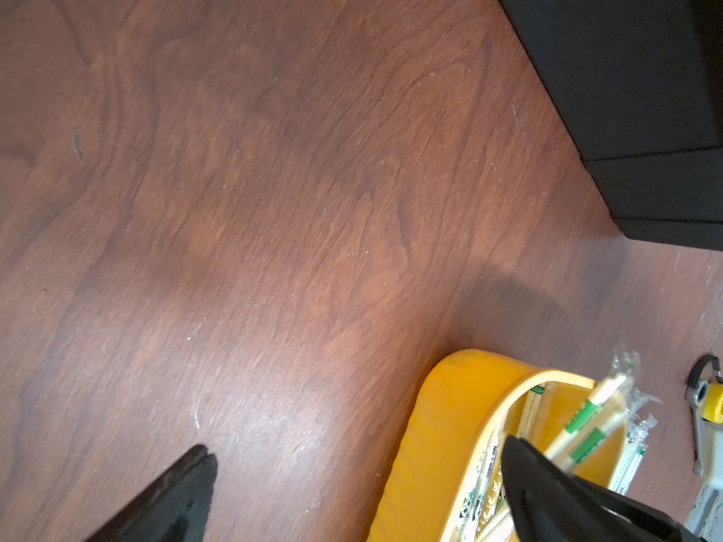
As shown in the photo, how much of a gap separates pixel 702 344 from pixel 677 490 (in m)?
0.26

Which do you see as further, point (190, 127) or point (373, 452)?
point (373, 452)

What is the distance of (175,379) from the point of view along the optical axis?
0.14m

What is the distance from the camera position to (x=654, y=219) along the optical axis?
0.24 metres

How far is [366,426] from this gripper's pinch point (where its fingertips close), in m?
0.11

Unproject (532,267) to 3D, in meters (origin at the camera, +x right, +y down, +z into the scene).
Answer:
(0.135, -0.002, 0.239)

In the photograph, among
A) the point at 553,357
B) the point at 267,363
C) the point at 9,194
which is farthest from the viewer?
the point at 553,357

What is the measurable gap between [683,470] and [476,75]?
68.7cm

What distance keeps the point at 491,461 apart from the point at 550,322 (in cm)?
11.9

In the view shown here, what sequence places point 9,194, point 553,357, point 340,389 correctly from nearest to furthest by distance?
1. point 9,194
2. point 340,389
3. point 553,357

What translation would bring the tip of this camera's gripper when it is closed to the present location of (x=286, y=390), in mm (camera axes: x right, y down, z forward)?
(-42, 10, 73)

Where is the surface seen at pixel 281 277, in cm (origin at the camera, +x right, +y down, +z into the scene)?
(-4.1, 0.3, 15.6)

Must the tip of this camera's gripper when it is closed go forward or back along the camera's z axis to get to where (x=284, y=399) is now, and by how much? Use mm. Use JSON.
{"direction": "forward", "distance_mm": 74}

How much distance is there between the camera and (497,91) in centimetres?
19.5

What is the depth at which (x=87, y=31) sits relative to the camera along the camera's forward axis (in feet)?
0.36

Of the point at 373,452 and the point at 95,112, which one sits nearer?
the point at 95,112

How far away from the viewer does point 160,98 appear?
0.12 meters

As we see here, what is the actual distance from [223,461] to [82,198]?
0.13 meters

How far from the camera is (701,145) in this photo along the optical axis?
0.17 m

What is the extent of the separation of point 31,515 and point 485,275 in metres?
0.27

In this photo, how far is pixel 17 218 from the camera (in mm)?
112

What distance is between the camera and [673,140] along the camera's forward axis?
18.2cm

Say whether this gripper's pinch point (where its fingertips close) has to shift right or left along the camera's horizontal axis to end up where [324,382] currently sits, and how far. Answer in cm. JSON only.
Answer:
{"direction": "left", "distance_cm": 2.2}

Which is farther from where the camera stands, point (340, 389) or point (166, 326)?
point (340, 389)

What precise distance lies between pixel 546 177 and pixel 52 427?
31.3cm

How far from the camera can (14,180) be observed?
11.0 centimetres

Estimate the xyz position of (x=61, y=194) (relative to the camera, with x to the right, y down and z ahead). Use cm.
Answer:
(-11.3, -2.7, 11.6)
